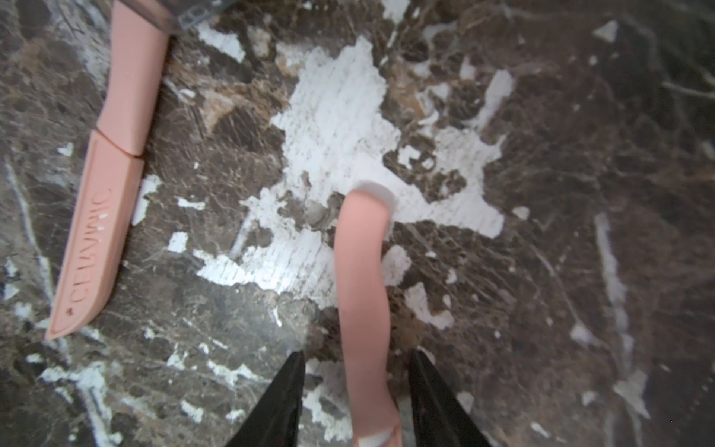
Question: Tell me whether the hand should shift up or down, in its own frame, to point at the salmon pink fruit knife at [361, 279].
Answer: up

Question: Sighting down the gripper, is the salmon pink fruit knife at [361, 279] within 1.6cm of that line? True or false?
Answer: false

